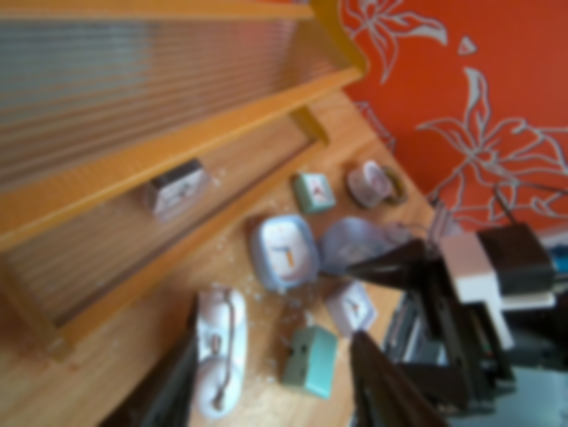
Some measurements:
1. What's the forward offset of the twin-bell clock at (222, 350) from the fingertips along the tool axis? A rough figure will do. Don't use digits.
six centimetres
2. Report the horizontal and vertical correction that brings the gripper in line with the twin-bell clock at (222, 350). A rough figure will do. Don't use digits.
left: four centimetres / down: nine centimetres
